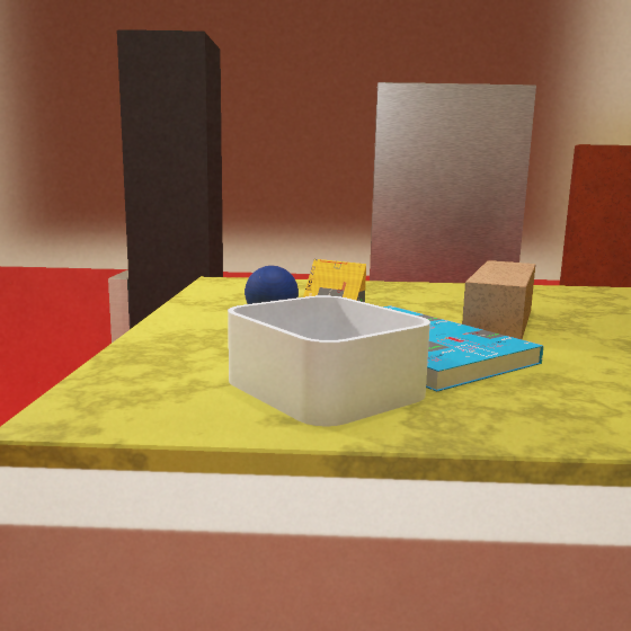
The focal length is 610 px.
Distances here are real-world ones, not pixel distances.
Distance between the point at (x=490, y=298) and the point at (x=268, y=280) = 255 mm
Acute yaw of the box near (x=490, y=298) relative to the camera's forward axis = 22 degrees
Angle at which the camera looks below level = 13 degrees
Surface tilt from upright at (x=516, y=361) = 0 degrees
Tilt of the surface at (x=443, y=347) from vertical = 90 degrees
